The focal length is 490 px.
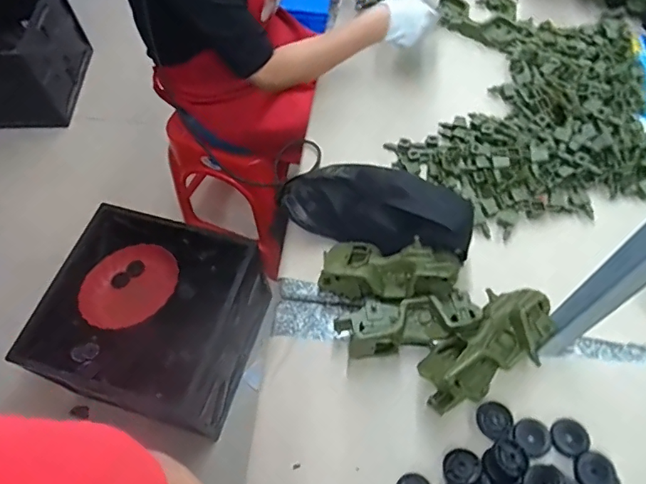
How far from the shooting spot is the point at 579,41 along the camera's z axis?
95.5 cm

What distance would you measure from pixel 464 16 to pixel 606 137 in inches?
15.57

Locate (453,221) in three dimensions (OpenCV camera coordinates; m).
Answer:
(0.159, -0.025, 0.599)

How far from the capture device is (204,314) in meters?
1.230

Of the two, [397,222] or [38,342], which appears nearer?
[397,222]

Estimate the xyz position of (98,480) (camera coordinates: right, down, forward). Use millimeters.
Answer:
(-110, 117, 241)

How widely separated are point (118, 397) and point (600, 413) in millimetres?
1005

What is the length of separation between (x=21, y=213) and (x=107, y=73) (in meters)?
0.726

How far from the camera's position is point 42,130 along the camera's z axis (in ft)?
6.677

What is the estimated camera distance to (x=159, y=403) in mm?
1165

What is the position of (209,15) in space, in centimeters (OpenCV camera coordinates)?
(-18.6, -36.9, 80.0)

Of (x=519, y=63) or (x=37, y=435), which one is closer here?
(x=37, y=435)

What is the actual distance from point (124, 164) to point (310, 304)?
5.949 feet

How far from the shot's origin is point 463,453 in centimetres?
59.7

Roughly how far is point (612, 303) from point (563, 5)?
79.7 cm

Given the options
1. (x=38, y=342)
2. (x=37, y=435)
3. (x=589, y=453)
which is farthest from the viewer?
(x=38, y=342)

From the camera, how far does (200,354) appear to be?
120.6cm

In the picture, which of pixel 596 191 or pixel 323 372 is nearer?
pixel 323 372

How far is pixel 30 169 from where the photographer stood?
2.115 m

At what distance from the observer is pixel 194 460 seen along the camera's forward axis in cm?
130.3

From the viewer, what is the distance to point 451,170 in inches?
31.56

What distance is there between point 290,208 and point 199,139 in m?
0.501

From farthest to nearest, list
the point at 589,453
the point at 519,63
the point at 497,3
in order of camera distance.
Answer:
1. the point at 497,3
2. the point at 519,63
3. the point at 589,453
